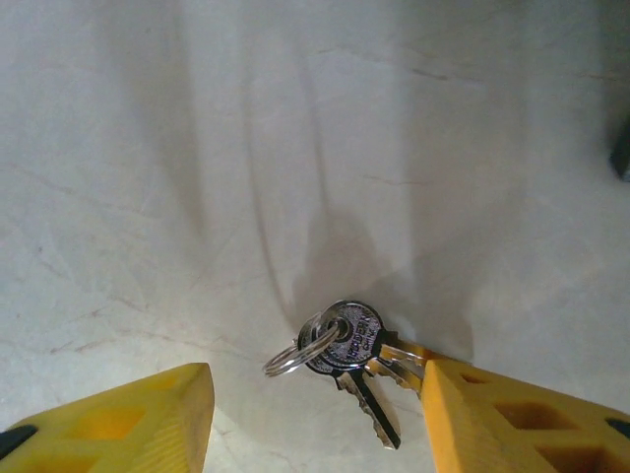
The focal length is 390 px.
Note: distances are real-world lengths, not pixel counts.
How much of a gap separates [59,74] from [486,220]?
12.1 cm

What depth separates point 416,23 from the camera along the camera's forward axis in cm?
9.2

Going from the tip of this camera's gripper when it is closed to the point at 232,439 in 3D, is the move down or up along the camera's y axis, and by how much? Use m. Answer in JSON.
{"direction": "down", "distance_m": 0.021}

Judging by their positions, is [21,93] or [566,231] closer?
[566,231]

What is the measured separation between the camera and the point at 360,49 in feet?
0.309

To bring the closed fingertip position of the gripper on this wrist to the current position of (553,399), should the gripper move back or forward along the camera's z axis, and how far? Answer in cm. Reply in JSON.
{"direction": "back", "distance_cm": 2.3}

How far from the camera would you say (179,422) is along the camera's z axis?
0.073 m

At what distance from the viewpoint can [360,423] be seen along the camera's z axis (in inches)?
3.93

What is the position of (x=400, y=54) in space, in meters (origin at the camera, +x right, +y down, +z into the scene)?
(0.022, -0.044, 0.093)

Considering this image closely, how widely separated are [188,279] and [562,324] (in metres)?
0.094

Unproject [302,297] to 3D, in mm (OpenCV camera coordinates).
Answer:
(-2, 15, 100)

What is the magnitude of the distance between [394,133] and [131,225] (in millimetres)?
75

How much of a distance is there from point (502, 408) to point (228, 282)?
0.225 feet

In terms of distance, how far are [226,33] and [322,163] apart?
42 millimetres

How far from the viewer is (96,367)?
11.1 centimetres

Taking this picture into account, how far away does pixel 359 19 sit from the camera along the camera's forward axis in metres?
0.094

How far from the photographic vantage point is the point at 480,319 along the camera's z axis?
3.69 inches

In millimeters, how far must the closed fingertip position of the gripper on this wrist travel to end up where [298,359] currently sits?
9

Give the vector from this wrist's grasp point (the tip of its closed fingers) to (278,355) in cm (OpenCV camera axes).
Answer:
(-1.0, -0.4, 1.0)

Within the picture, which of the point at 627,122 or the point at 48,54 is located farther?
the point at 48,54

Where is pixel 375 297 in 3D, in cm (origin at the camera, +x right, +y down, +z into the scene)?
(1.6, 1.5, 9.7)

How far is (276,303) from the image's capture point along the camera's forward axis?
4.00 inches

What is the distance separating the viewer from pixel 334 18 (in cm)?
9.5

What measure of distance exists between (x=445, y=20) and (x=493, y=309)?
0.230 feet

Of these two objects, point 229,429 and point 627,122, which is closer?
point 627,122
